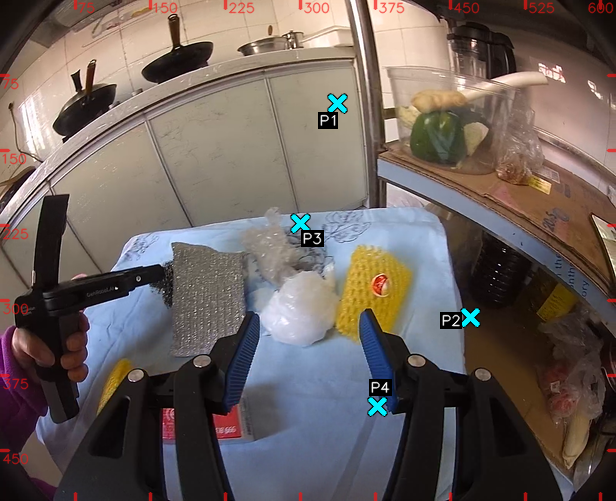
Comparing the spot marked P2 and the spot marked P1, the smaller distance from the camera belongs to the spot marked P2.
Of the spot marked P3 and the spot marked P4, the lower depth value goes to the spot marked P4.
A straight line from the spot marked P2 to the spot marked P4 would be 54 cm long.
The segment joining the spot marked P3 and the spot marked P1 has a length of 73 cm.
